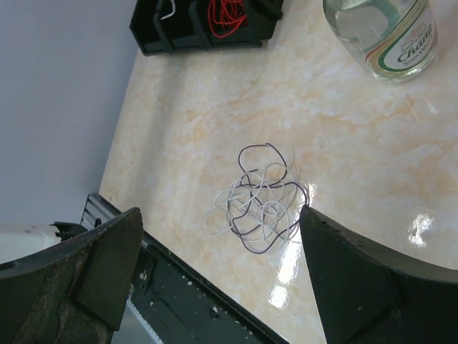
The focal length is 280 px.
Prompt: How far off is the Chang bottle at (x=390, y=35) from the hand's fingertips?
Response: 18.6 cm.

